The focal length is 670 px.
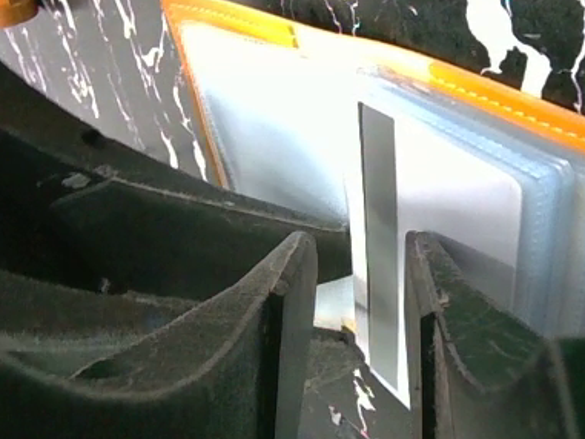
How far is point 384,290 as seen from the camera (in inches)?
6.90

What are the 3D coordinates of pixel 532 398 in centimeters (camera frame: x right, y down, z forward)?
(1.4, 1.1, 3.9)

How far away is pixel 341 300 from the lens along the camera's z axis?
197 millimetres

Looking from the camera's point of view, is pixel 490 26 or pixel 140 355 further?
pixel 490 26

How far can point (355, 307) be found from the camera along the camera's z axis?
0.193 meters

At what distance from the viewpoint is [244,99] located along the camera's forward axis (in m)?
0.190

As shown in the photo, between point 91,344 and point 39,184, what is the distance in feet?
0.184

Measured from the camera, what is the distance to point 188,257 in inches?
7.74

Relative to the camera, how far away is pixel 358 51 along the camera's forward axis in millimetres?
149

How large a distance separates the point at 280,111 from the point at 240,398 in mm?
112

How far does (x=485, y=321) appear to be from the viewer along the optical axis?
0.089 meters

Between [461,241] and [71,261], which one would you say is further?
[71,261]

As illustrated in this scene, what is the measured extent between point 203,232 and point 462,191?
0.084 m

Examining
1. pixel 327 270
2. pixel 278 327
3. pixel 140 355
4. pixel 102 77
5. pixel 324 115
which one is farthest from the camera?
pixel 102 77

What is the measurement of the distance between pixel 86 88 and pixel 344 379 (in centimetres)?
23.8

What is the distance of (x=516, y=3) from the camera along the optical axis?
114 millimetres

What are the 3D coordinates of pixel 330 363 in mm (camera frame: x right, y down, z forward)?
(15, 54, 257)

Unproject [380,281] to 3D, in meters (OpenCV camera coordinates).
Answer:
(0.023, 0.016, 0.175)

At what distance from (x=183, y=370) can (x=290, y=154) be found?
4.55 inches

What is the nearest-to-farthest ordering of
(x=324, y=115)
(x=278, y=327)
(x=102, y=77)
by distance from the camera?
(x=278, y=327) → (x=324, y=115) → (x=102, y=77)

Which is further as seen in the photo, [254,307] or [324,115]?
[324,115]

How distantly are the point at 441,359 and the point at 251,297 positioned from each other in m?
0.035

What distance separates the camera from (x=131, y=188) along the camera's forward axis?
0.184 meters
